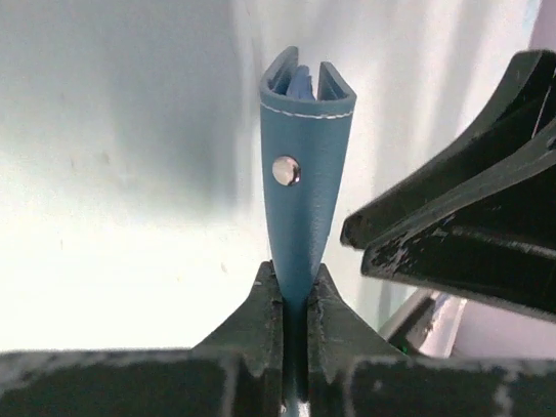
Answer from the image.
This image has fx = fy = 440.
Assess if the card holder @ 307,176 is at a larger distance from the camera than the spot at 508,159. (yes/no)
no

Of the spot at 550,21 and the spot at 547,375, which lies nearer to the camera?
the spot at 547,375

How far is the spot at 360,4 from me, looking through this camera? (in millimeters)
217 mm

